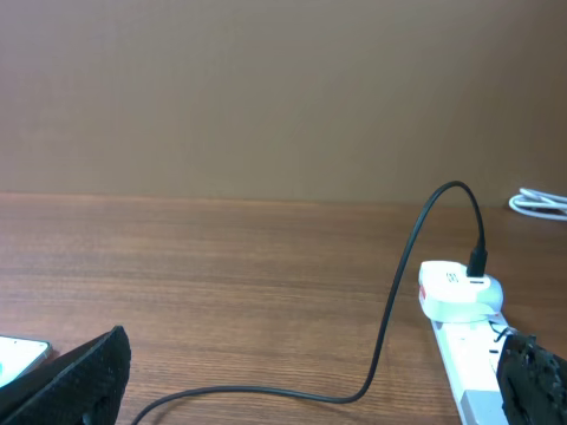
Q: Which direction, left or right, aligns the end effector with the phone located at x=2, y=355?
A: left
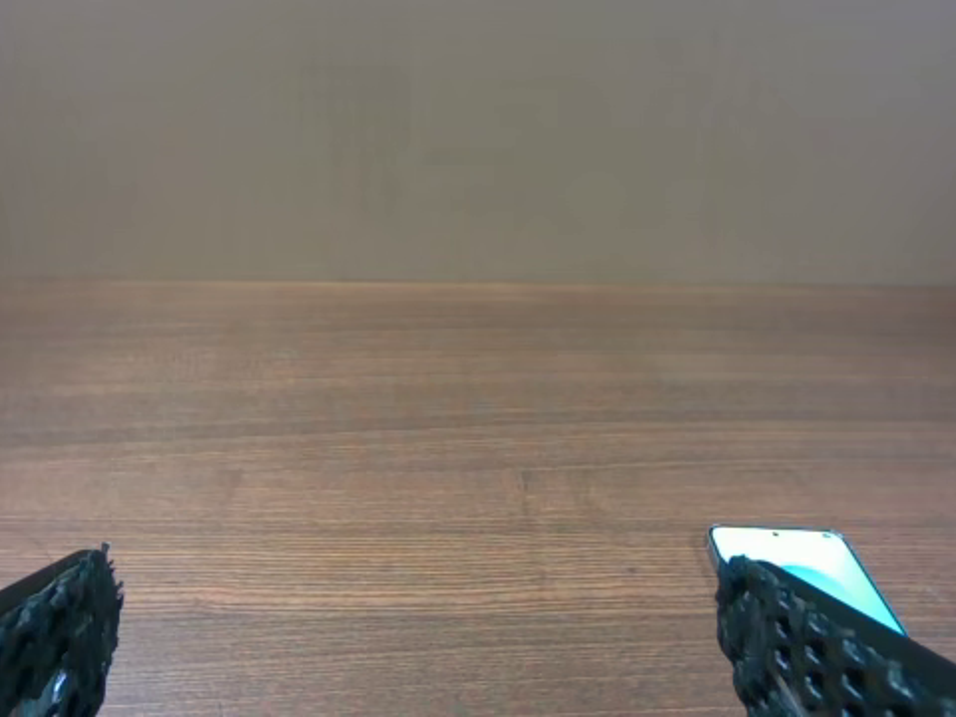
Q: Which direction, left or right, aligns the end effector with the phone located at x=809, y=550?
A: right
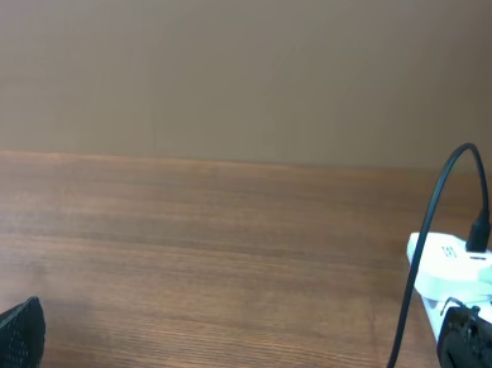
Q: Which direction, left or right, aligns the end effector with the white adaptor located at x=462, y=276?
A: right
